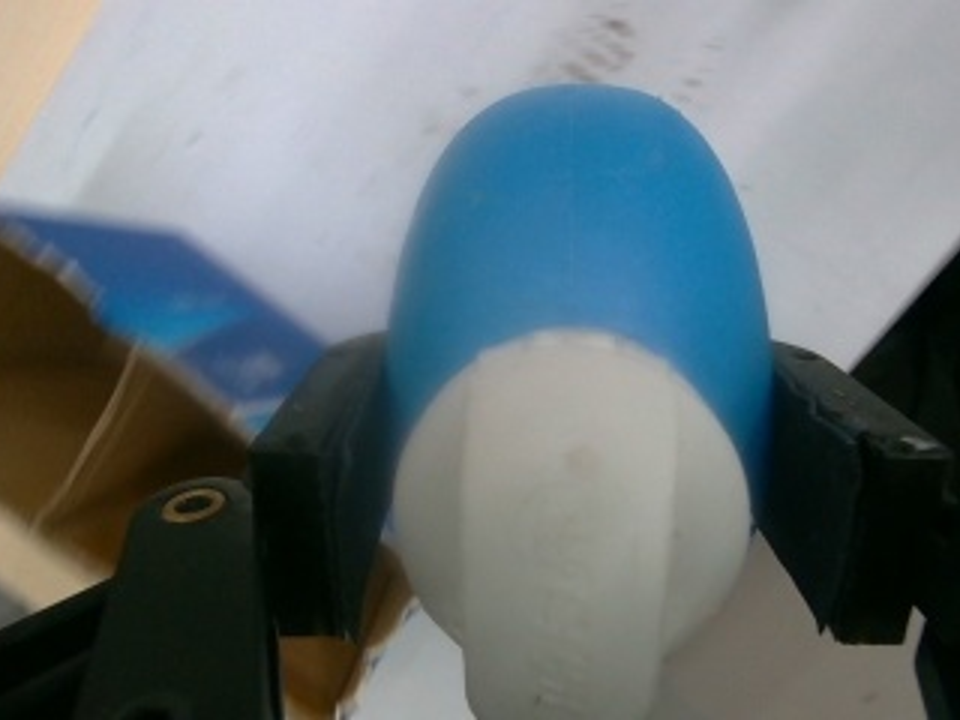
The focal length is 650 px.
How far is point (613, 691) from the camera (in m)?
0.064
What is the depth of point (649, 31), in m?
0.378
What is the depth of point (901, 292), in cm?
39.0
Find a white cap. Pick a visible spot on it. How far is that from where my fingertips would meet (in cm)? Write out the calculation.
Where the fingertips would meet: pixel (554, 403), depth ≈ 11.4 cm
White cap: pixel (571, 508), depth ≈ 6.1 cm
Forward = object depth - fingertip depth = 6.1 - 11.4 = -5.3 cm
Right of the fingertips ≈ -0.3 cm
Down from the fingertips ≈ 0.6 cm
Distance = sqrt(forward^2 + right^2 + down^2) = sqrt((-5.3)^2 + (-0.3)^2 + 0.6^2) = 5.3 cm
